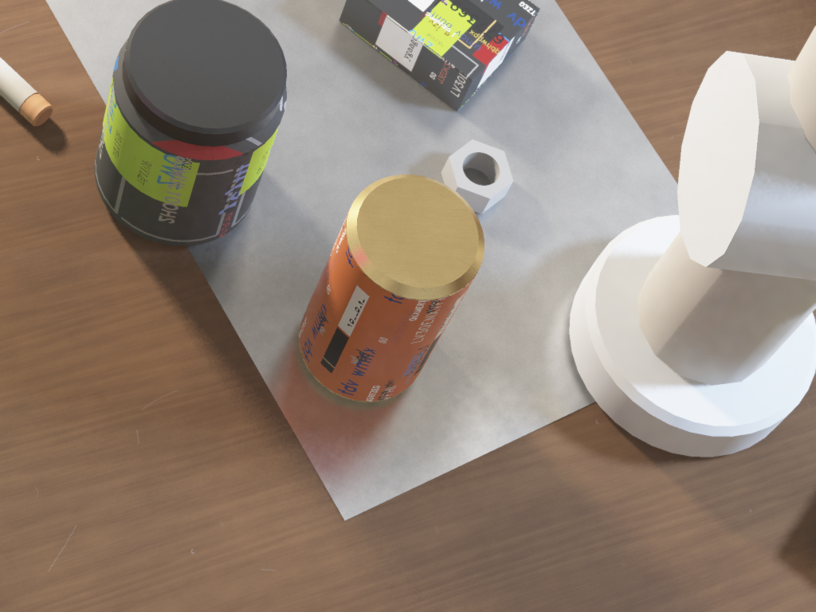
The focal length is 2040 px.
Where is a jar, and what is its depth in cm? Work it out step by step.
Pixel: (190, 121)
Edge pixels: (107, 104), (274, 139)
Size in pixels = √((274 - 107)² + (139 - 104)²) = 171 px
Physical size ≈ 8.2 cm
Depth = focal length × physical size / size in pixels = 2040 × 8.2 / 171 = 97.8 cm
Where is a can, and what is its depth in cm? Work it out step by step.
Pixel: (390, 287)
Edge pixels: (328, 258), (450, 319)
Size in pixels = √((450 - 328)² + (319 - 258)²) = 136 px
Physical size ≈ 6.4 cm
Depth = focal length × physical size / size in pixels = 2040 × 6.4 / 136 = 96.0 cm
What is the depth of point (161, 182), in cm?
99.0
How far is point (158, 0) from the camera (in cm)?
111.4
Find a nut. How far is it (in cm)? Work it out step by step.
Pixel: (484, 163)
Edge pixels: (456, 151), (504, 195)
Size in pixels = √((504 - 456)² + (195 - 151)²) = 65 px
Physical size ≈ 3.5 cm
Depth = focal length × physical size / size in pixels = 2040 × 3.5 / 65 = 109.8 cm
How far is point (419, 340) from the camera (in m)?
0.973
